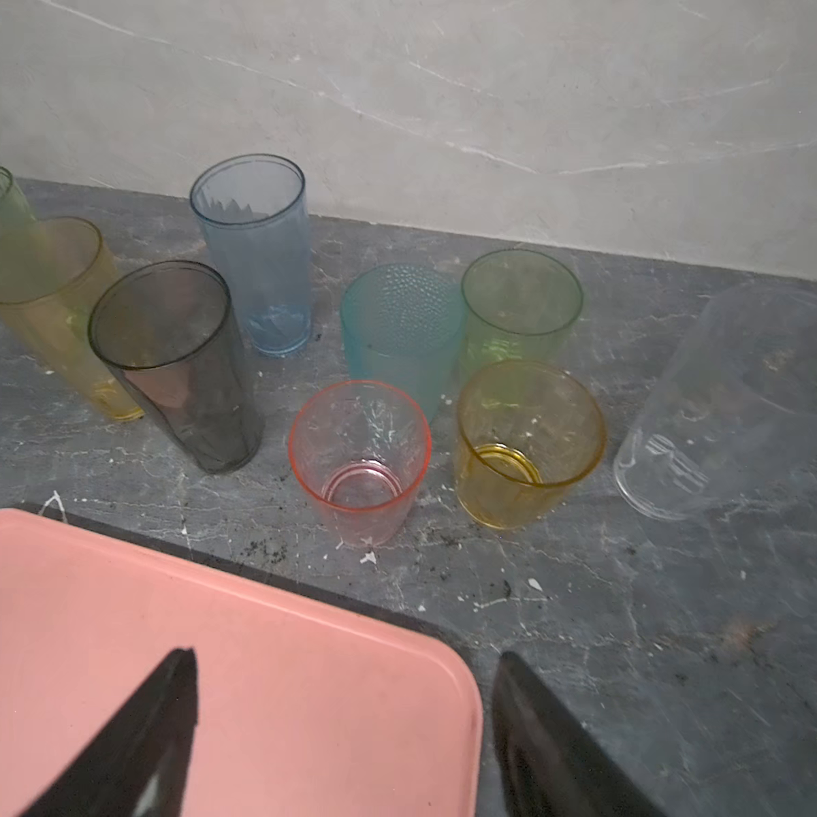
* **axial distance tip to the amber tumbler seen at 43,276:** 28 cm.
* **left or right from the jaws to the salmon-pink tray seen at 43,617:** Left.
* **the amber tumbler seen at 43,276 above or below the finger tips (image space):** Above.
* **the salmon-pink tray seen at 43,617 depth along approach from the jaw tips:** 16 cm.
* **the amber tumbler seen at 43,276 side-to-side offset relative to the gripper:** 21 cm to the left.
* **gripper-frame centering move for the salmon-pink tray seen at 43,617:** 20 cm to the left; 17 cm down.
